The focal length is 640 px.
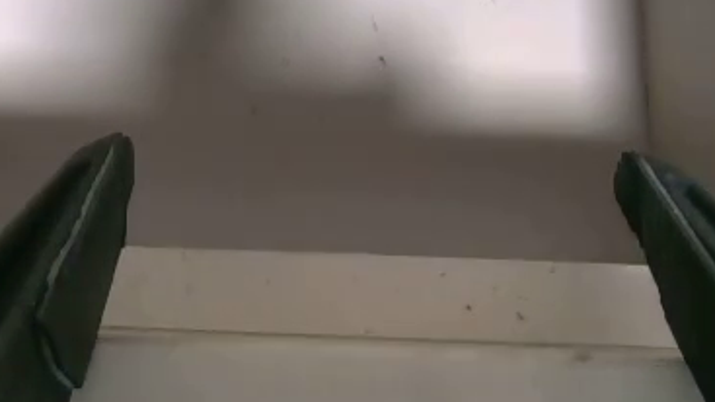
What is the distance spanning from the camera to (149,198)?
0.258 meters

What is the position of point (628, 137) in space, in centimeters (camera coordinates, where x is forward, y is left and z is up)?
(27.5, -11.5, 2.7)

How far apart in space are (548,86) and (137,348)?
22.0 centimetres

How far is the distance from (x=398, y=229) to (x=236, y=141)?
0.251ft

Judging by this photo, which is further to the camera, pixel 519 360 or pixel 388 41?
pixel 388 41

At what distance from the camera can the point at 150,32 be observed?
27.5cm

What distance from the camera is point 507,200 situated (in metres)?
0.264

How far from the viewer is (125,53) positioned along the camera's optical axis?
0.271 meters

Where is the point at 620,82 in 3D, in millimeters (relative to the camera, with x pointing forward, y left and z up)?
(279, -114, 51)

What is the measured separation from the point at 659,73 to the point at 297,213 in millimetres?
162

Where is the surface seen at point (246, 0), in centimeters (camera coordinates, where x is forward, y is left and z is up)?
(28.0, 5.0, 8.9)

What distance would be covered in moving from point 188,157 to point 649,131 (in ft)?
0.642

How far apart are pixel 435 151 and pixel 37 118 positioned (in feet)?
0.549

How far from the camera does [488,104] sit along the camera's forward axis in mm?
276

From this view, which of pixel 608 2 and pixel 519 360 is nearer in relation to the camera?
pixel 519 360

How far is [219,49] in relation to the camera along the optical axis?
0.276 meters

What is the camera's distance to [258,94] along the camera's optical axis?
27.3 cm

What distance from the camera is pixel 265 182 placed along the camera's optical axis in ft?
0.858

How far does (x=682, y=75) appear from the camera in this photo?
25.0cm

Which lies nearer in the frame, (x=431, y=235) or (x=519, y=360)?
(x=519, y=360)

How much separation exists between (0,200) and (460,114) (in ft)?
0.639
